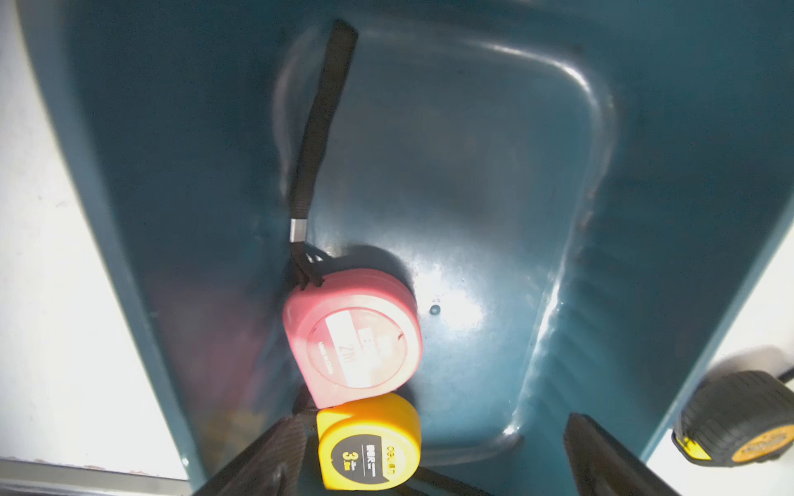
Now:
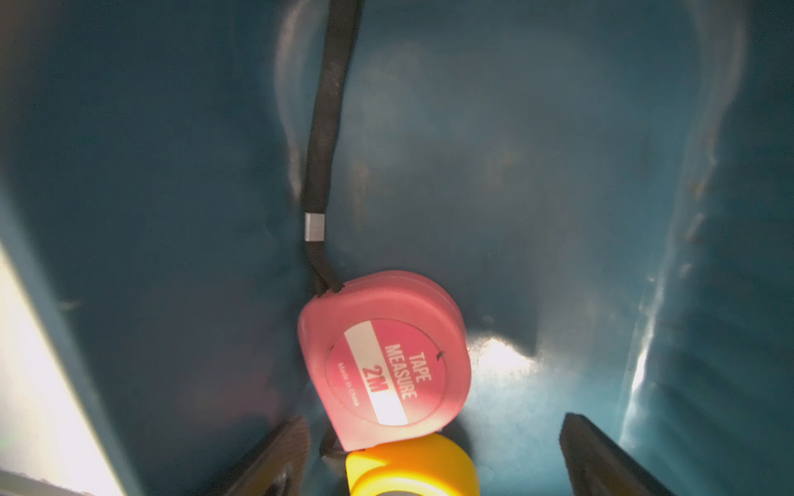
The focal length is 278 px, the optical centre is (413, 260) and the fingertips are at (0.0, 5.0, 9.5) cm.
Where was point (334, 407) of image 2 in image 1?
[312, 376]
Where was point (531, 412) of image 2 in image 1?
[462, 375]
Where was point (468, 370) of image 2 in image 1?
[421, 347]
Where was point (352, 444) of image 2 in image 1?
[324, 403]
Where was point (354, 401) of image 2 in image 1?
[329, 371]
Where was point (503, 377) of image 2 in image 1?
[444, 350]
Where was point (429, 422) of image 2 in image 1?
[387, 384]
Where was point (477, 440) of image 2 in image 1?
[420, 396]
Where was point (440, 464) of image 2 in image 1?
[394, 414]
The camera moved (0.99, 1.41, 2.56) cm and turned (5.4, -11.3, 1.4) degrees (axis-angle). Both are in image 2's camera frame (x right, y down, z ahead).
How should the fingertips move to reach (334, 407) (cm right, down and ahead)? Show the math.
Same point in image 1: (312, 376)
Lens distortion: small
Corrected for the turn = (312, 376) rotated by (-5.4, 11.3, -1.4) degrees = (371, 403)
Disparity in x = 371 − 334 = 37 px
Pixels from centre = 371 − 413 = -42 px
Depth = (focal length × move right − pixels from centre × move ahead) ÷ disparity = (278 × 0.99 − (-42) × 2.56) ÷ 37 = (275.22 − (-107.52)) ÷ 37 = 382.74 ÷ 37 = 10.3 cm
Right of the camera ≈ -3.0 cm
Down from the camera ≈ 5.2 cm
From the fingertips = (right, down, depth) − fingertips = (-3.0, 5.2, 10.3) − (0.0, 5.0, 9.5) = (-3.0, 0.2, 0.8) cm
Between the fingers? maybe
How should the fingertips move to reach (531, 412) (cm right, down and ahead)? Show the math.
Same point in image 1: (462, 375)
Lens distortion: small
Corrected for the turn = (462, 375) rotated by (-5.4, 11.3, -1.4) degrees = (529, 413)
Disparity in x = 529 − 531 = -2 px, too small to triangulate
Estimated depth ≈ 12.7 cm
Right of the camera ≈ 5.3 cm
Down from the camera ≈ 6.5 cm
From the fingertips = (right, down, depth) − fingertips = (5.3, 6.5, 12.7) − (0.0, 5.0, 9.5) = (5.3, 1.5, 3.2) cm
Between the fingers? no
